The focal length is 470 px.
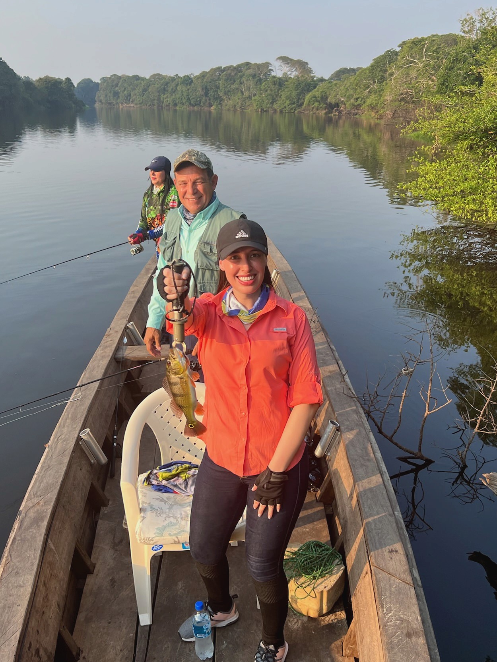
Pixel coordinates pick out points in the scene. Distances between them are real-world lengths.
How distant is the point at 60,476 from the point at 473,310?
10.9 m

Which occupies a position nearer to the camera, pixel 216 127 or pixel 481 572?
pixel 481 572

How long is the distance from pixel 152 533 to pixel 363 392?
602cm

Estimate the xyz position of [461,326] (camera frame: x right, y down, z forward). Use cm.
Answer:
(477, -11, 1076)

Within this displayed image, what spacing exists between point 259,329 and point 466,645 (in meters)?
4.57

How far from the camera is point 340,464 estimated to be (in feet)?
11.0

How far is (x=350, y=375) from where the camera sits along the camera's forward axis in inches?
351

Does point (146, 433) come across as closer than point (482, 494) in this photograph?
Yes

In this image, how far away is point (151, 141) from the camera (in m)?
43.5

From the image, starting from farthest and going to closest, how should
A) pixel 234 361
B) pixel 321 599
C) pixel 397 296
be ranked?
pixel 397 296 > pixel 321 599 > pixel 234 361

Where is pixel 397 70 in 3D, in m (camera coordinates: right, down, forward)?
(16.55, -29.09, 52.94)

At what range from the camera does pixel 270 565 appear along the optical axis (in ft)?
7.50

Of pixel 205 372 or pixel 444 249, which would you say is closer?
pixel 205 372

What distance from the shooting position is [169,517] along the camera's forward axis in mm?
2812

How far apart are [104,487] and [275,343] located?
2611mm

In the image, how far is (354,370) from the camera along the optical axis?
9.14 m

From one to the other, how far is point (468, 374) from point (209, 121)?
71.9 m

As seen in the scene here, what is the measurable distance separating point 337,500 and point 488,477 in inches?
100

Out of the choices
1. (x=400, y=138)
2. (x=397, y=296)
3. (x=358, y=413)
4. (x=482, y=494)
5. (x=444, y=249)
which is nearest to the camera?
(x=358, y=413)

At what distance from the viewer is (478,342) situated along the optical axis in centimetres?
1005

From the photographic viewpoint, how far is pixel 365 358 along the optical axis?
9596 millimetres

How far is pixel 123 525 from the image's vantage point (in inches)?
140

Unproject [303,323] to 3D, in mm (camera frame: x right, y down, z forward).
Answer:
(249, -33, 2143)
